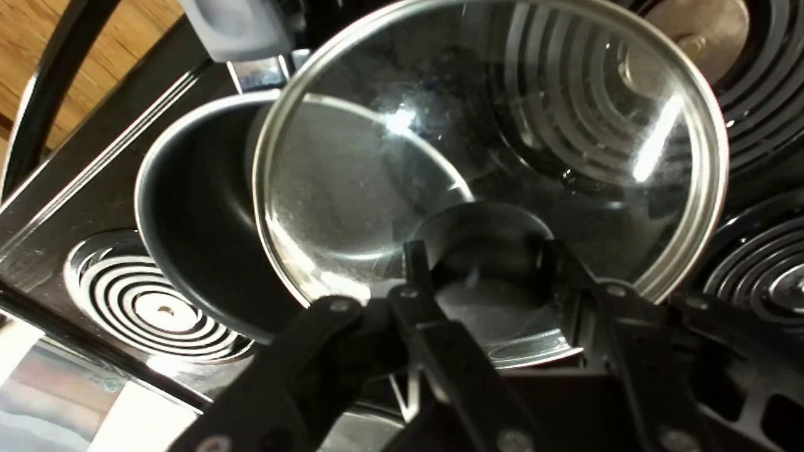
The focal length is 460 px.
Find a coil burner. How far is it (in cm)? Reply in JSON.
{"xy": [124, 294], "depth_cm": 41.4}
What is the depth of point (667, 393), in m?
0.080
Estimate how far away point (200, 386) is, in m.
0.536
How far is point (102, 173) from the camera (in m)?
0.338
